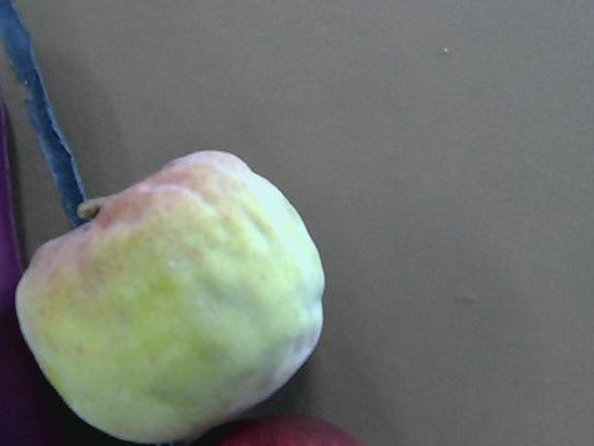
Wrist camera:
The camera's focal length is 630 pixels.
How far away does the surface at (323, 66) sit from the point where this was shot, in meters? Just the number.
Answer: 0.216
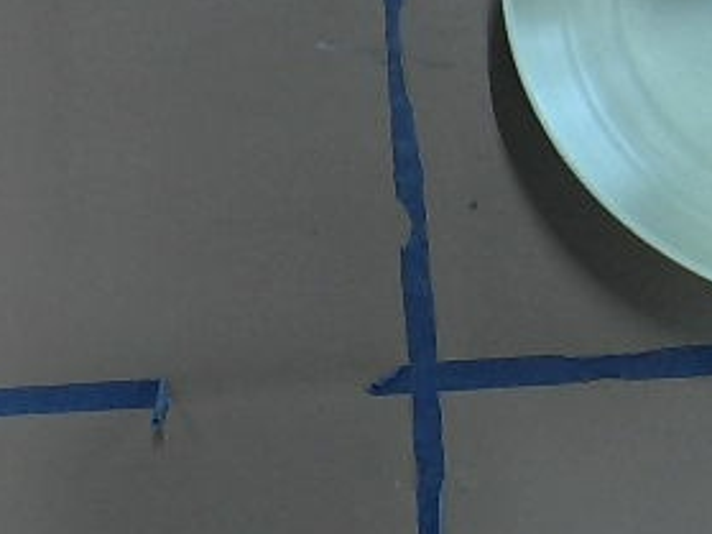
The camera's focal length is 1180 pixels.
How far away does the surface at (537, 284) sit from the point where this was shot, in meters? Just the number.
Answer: 0.406
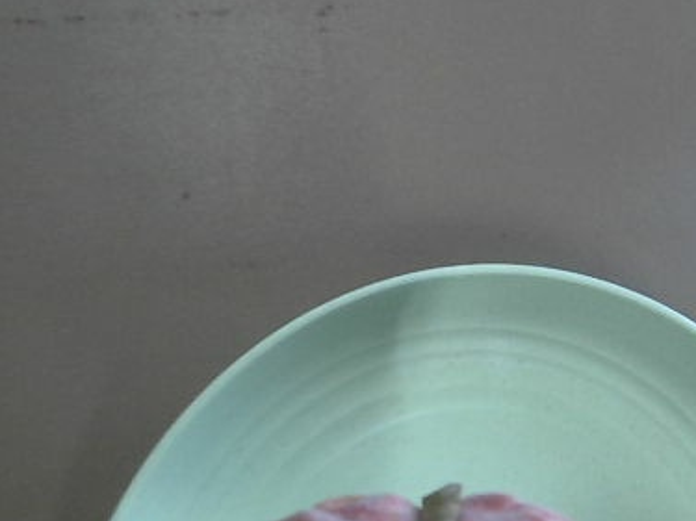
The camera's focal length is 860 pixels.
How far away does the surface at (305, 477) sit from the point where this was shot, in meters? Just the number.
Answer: 0.240
